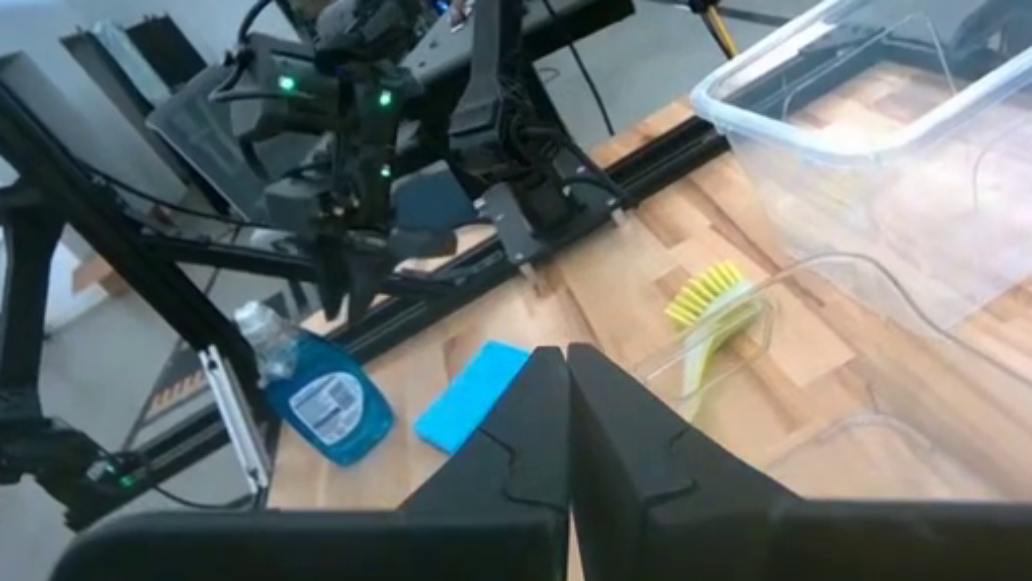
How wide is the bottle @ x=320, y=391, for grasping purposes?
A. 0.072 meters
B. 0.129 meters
A

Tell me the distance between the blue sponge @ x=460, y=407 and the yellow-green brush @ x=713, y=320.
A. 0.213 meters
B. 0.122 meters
A

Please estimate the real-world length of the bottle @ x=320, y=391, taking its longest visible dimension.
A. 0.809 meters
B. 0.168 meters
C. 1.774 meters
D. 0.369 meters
B

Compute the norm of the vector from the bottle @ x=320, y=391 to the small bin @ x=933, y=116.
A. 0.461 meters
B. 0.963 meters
A

